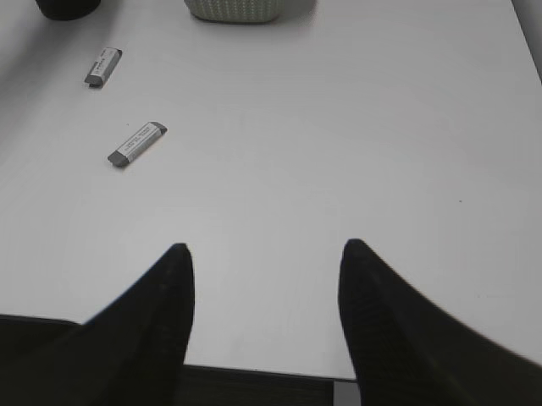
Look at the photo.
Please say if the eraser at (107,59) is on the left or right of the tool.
left
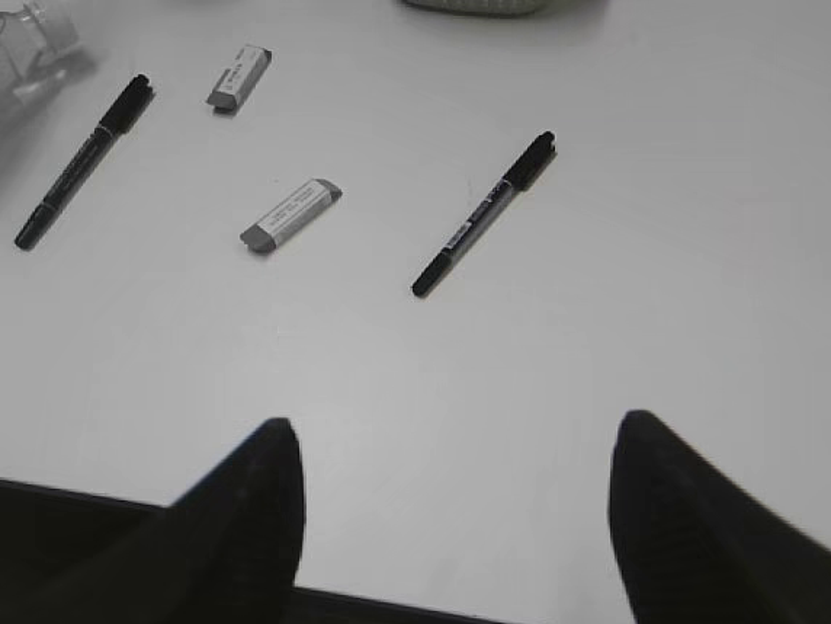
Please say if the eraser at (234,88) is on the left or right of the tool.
left
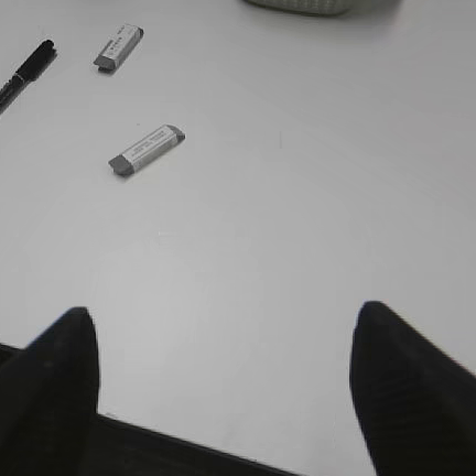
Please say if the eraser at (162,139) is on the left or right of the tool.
left
